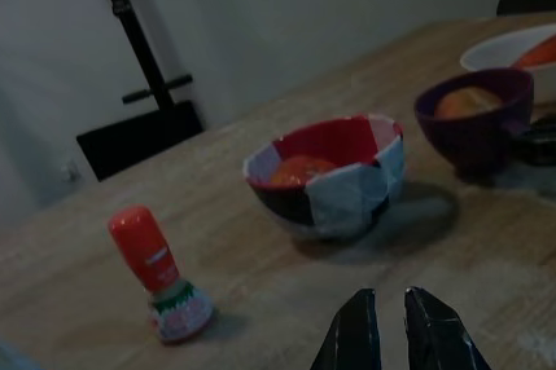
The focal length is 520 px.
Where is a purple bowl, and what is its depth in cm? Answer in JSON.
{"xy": [473, 144], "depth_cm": 41.7}
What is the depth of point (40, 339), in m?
0.402
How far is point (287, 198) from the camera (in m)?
0.367
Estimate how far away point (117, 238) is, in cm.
31.9
